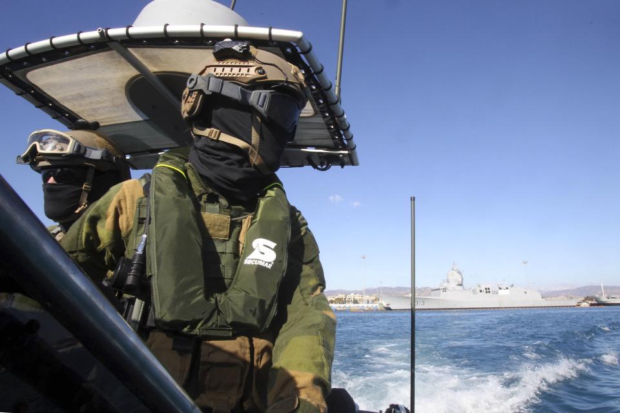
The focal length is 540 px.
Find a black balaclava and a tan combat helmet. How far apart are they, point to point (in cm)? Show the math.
Black balaclava: at (232, 157), depth ≈ 113.0 cm
Tan combat helmet: at (247, 90), depth ≈ 114.5 cm
Offset in the image plane ≈ 14.7 cm
Depth offset = 114.5 − 113.0 = 1.5 cm
Straight-line distance = √(offset in the image plane² + depth offset²) = √(14.7² + 1.5²) = 14.8 cm
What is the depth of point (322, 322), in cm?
108.9
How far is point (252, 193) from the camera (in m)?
1.191
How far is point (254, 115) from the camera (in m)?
1.141
